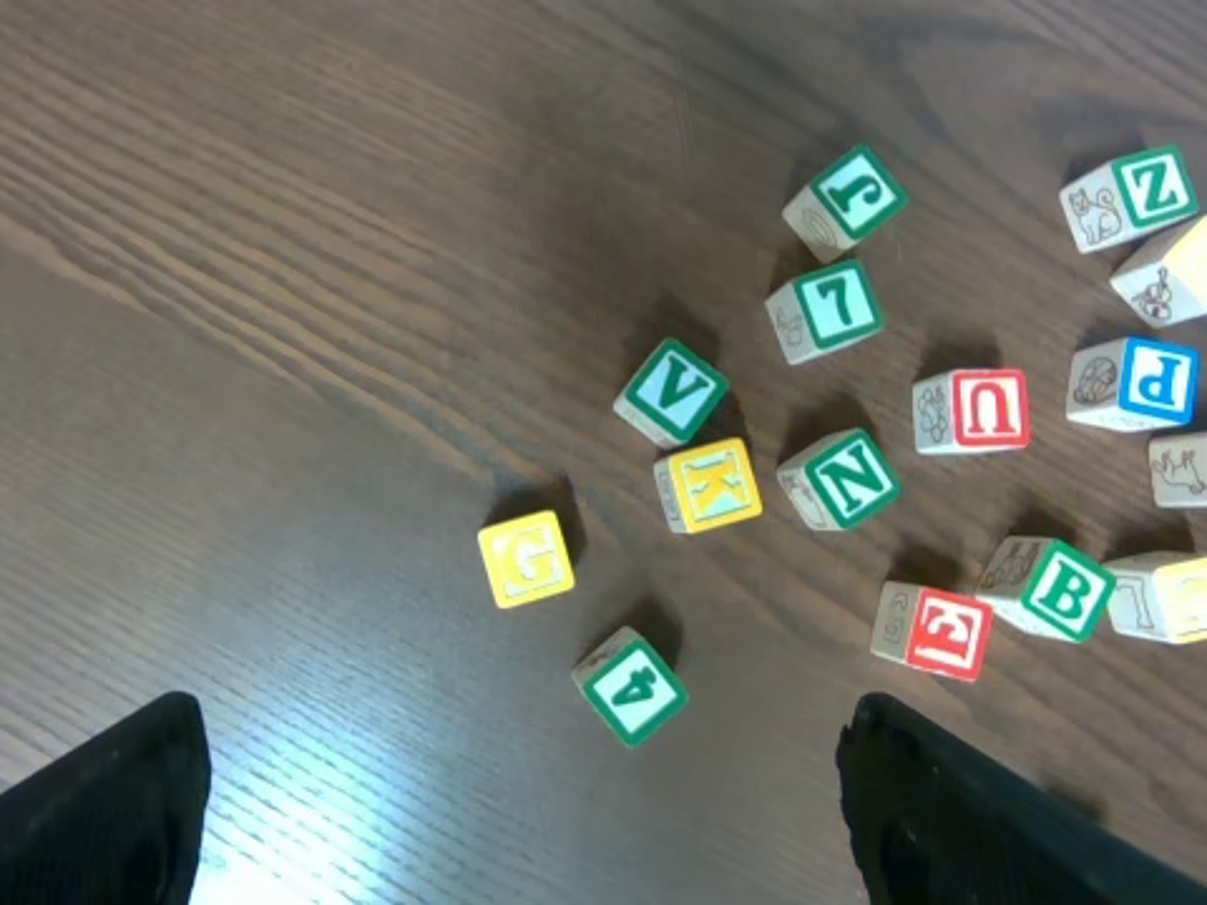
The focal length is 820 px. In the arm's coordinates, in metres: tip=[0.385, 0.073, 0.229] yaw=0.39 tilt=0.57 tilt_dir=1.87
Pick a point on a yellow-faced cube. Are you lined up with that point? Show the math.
Yellow-faced cube: at (521, 549)
Where the gripper would land: (481, 600)
Gap right in the image ≈ 0.014 m
Gap up in the image ≈ 0.021 m
Image right, in the arm's axes = (cos(yaw), sin(yaw)) = (cos(0.39), sin(0.39)) = (0.925, 0.380)
Image up, in the arm's axes = (-sin(yaw), cos(yaw)) = (-0.380, 0.925)
Move = gap right × image right + gap up × image up = 0.014 × (0.925, 0.380) + 0.021 × (-0.380, 0.925) = (0.005, 0.025) m
Goal = tip + move = (0.385, 0.073) + (0.005, 0.025) = (0.390, 0.098) m
Distance to move = √(0.005² + 0.025²) = 0.025 m
Lined up (within 0.02 m)? 0.025 ≥ 0.02, so no
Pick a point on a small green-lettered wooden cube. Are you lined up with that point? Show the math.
Small green-lettered wooden cube: at (632, 690)
Where the gripper would land: (481, 600)
Gap right in the image ≈ 0.056 m
Gap up in the image ≈ -0.030 m
Image right, in the arm's axes = (cos(yaw), sin(yaw)) = (cos(0.39), sin(0.39)) = (0.925, 0.380)
Image up, in the arm's axes = (-sin(yaw), cos(yaw)) = (-0.380, 0.925)
Move = gap right × image right + gap up × image up = 0.056 × (0.925, 0.380) + (-0.030) × (-0.380, 0.925) = (0.063, -0.006) m
Goal = tip + move = (0.385, 0.073) + (0.063, -0.006) = (0.448, 0.067) m
Distance to move = √(0.063² + (-0.006)²) = 0.063 m
Lined up (within 0.02 m)? 0.063 ≥ 0.02, so no
